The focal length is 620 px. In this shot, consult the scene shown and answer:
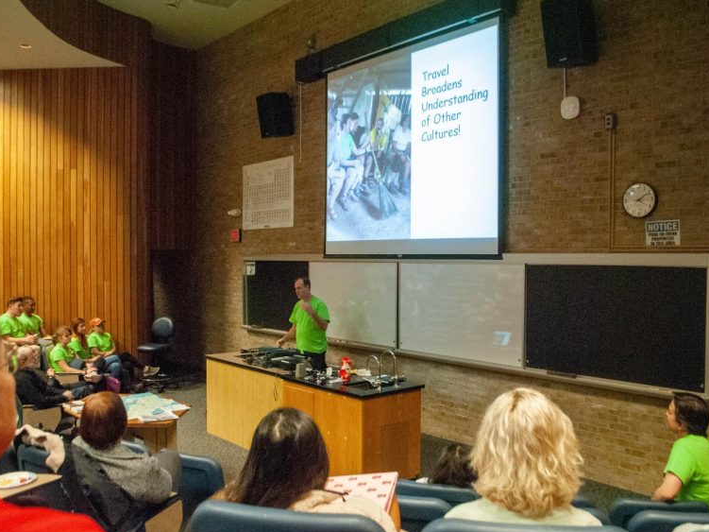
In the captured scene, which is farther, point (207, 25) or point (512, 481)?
point (207, 25)

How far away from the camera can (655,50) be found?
442 cm

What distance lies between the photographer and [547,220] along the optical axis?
5070 mm

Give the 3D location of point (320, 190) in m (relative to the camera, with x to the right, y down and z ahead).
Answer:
(-0.41, -0.91, 7.42)

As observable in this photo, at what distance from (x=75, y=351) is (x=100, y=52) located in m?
3.81

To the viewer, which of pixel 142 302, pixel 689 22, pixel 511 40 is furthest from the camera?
pixel 142 302

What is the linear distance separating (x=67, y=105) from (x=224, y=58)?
2275mm

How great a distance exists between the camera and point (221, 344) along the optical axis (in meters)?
9.23

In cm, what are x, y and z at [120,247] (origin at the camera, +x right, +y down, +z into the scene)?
(-323, -26, 855)

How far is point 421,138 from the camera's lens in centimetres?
599

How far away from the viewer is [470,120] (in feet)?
18.3

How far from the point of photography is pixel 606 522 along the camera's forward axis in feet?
6.82

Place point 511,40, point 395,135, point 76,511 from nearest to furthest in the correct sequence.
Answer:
point 76,511
point 511,40
point 395,135

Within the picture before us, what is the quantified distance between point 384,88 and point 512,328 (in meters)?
2.86

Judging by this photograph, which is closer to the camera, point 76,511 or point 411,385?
point 76,511

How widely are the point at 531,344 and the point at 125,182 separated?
19.9 ft

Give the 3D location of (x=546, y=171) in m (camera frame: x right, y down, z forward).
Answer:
(1.58, -0.78, 5.09)

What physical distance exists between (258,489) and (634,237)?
3.69 meters

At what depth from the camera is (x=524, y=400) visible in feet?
5.86

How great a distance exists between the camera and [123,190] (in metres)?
8.56

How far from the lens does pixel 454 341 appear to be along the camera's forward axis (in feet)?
18.6

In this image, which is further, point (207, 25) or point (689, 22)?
point (207, 25)

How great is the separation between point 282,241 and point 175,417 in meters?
3.95
